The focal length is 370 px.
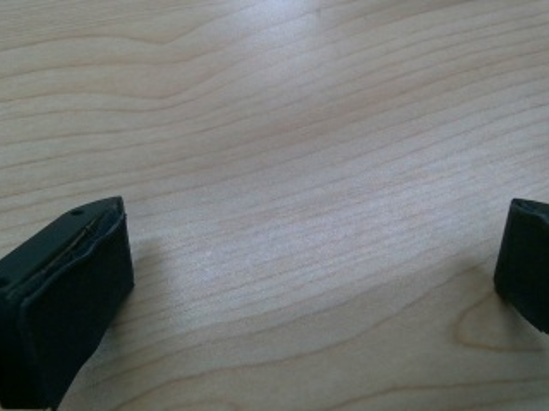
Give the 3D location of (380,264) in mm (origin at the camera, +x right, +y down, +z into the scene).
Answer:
(29, 16, 102)

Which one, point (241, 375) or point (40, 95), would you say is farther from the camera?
point (40, 95)

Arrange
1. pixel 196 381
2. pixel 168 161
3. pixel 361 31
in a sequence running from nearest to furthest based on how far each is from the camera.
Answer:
pixel 196 381 → pixel 168 161 → pixel 361 31

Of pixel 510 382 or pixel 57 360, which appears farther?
pixel 510 382

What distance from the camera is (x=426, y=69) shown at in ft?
0.428

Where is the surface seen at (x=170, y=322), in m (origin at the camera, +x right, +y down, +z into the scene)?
(-0.027, 0.030, 0.096)

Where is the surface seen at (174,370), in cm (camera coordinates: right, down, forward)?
(-2.5, 4.1, 9.1)

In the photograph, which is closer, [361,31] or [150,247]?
[150,247]

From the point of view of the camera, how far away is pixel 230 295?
0.098 meters

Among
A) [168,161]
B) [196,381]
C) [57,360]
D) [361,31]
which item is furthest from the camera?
[361,31]

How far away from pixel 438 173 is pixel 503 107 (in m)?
0.037

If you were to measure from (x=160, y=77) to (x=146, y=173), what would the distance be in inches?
1.50

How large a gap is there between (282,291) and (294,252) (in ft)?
0.037

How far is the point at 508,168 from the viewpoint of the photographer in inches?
4.49

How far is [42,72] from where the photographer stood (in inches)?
5.10

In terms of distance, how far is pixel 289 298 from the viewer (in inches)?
3.86

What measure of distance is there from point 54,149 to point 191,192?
48 mm

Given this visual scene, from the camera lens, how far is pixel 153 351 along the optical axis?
0.305 feet

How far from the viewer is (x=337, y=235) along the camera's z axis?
0.346ft

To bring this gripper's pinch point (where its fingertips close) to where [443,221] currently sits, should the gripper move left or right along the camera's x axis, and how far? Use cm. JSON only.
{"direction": "right", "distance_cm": 3.9}

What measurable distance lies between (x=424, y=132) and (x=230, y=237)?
0.231 feet

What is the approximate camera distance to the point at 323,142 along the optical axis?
0.118 metres

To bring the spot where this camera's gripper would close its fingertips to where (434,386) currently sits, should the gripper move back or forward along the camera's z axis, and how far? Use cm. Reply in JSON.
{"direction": "back", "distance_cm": 2.3}

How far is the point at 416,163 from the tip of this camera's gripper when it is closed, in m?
0.039

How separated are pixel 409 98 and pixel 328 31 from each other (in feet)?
0.132

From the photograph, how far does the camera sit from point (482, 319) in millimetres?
96

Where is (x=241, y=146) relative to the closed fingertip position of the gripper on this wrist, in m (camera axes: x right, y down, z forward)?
(-0.021, -0.025, 0.005)
